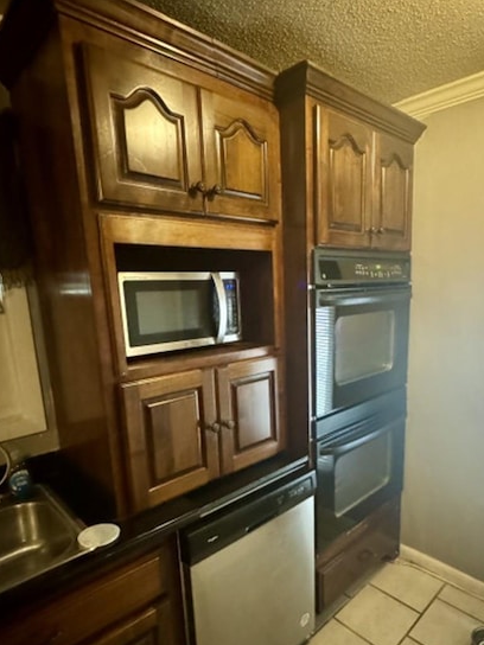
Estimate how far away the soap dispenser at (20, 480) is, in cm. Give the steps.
Edges: (17, 460), (22, 501)
Actual span ≈ 14.1 cm
Span in pixels = √((22 - 17)² + (501 - 460)²) = 41 px
Focal length ≈ 390 px
Depth = focal length × actual span / span in pixels = 390 × 14.1 / 41 = 134.1 cm
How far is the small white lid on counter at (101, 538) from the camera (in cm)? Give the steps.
Edges: (77, 542), (120, 529)
Actual span ≈ 12.4 cm
Span in pixels = √((120 - 77)² + (542 - 529)²) = 45 px
Depth = focal length × actual span / span in pixels = 390 × 12.4 / 45 = 107.5 cm
